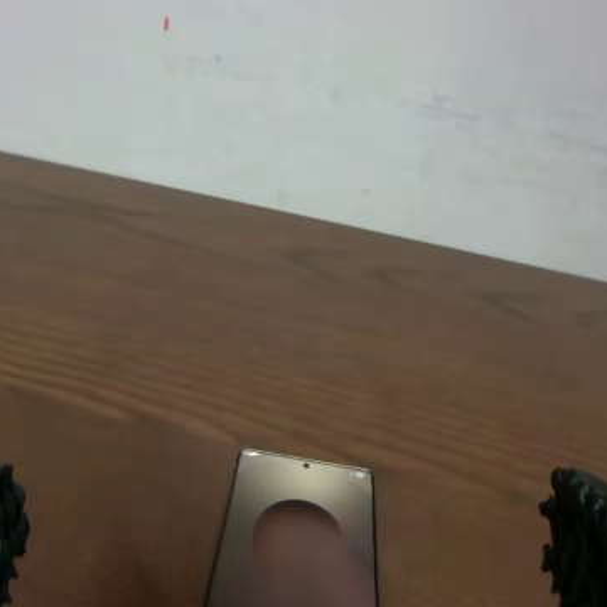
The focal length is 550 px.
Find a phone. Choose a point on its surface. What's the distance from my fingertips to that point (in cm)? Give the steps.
Where the fingertips would meet: pixel (292, 498), depth ~ 9.5 cm
Phone: pixel (295, 558), depth ~ 26.6 cm
Forward = object depth - fingertip depth = 26.6 - 9.5 = 17.1 cm
Right of the fingertips ~ 0.0 cm
Down from the fingertips ~ 9.1 cm
Distance = sqrt(forward**2 + right**2 + down**2) = sqrt(17.1**2 + 0.0**2 + 9.1**2) = 19.4 cm
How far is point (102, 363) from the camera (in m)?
0.356
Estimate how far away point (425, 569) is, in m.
0.274
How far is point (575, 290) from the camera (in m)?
0.586
